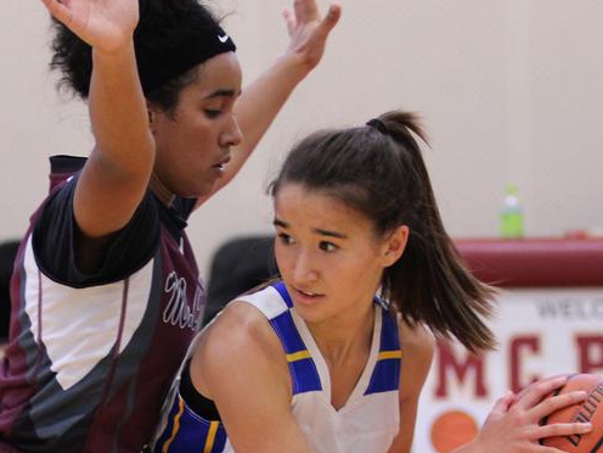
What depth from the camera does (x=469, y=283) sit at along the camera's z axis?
5227 mm

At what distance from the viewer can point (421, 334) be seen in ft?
17.5

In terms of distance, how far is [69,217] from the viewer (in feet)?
14.6

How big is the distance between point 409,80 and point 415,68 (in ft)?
0.22

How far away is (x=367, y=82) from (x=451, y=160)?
56 centimetres

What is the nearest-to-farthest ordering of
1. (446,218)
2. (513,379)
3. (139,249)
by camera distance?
(139,249), (513,379), (446,218)

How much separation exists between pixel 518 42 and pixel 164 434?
369 inches

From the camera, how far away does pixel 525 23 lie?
14.2 m

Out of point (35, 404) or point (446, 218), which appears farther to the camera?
point (446, 218)

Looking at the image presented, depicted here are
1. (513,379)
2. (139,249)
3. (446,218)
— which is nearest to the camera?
(139,249)

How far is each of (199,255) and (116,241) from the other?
971cm

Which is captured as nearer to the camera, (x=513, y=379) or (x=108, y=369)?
(x=108, y=369)

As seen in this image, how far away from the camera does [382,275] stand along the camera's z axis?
17.0ft

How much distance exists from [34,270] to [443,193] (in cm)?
957

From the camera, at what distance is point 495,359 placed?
36.9ft

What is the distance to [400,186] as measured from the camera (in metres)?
4.91

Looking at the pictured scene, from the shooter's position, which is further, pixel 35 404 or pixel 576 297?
pixel 576 297

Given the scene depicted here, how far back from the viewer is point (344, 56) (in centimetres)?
1424

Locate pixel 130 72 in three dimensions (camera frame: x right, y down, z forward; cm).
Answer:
(-25, -22, 422)

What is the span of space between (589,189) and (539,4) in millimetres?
923

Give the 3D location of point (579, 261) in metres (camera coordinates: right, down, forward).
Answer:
(1.07, 0.13, 11.32)

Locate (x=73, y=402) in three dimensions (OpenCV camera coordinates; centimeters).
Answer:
(-37, 28, 470)

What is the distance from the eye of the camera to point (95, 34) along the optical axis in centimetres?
413
